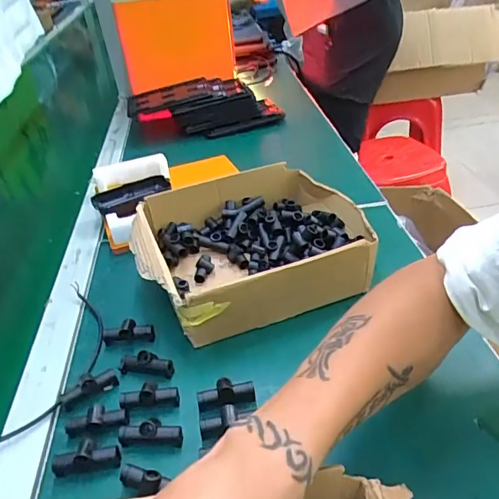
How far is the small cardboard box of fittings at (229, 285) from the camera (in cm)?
55.0
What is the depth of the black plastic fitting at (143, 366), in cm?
44.0
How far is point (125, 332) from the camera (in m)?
0.467
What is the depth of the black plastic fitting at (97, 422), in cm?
38.8
